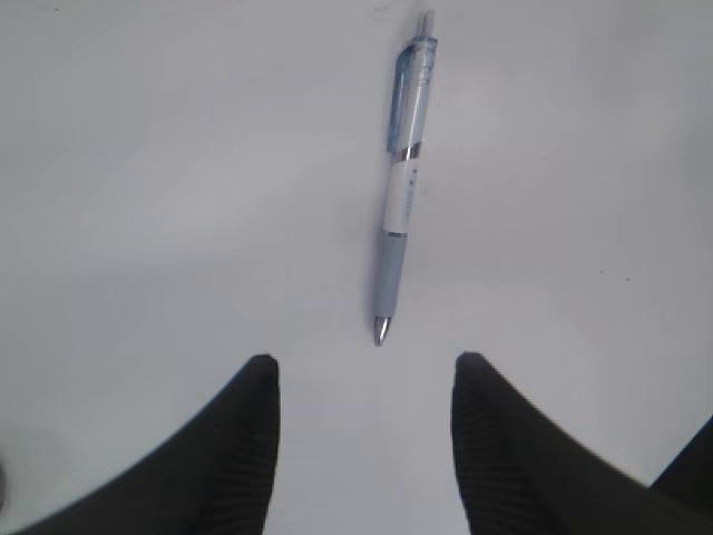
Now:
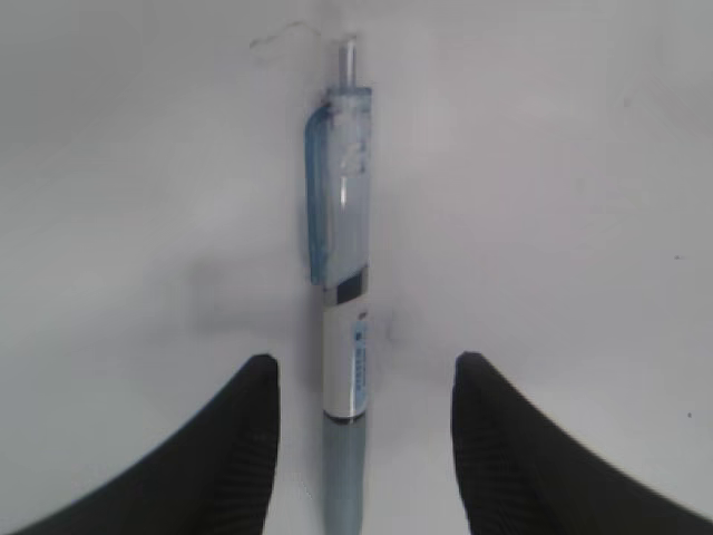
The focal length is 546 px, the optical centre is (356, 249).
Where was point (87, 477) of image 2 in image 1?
[232, 258]
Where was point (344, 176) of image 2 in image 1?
[417, 85]
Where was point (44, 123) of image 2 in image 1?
[256, 37]
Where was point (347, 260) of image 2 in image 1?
[411, 134]
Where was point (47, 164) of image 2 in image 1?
[252, 60]
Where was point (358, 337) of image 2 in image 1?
[410, 183]
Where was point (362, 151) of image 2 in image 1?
[429, 72]
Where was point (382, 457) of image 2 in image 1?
[411, 271]
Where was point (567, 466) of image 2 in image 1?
on the gripper
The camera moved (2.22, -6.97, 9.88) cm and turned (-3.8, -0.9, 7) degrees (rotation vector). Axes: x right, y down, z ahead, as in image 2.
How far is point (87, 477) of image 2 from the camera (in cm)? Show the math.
Same point in image 1: (232, 258)
Lens distortion: small
Corrected for the turn = (232, 258) rotated by (3.8, 0.9, -7) degrees = (241, 236)
Disparity in y = 236 − 477 = -241 px
Pixels from centre = 236 − 249 = -13 px
Depth = (focal length × move down − pixels from centre × move ahead) / disparity = (546 × (-6.97) − (-13) × 9.88) / (-241) = (-3805.62 − (-128.44)) / (-241) = -3677.18 / (-241) = 15.3 cm
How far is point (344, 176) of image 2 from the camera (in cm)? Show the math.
Same point in image 1: (417, 85)
Lens distortion: small
Corrected for the turn = (417, 85) rotated by (3.8, 0.9, -7) degrees = (404, 37)
Disparity in y = 37 − 176 = -139 px
Pixels from centre = 37 − 249 = -212 px
Depth = (focal length × move down − pixels from centre × move ahead) / disparity = (546 × (-6.97) − (-212) × 9.88) / (-139) = (-3805.62 − (-2094.56)) / (-139) = -1711.06 / (-139) = 12.3 cm
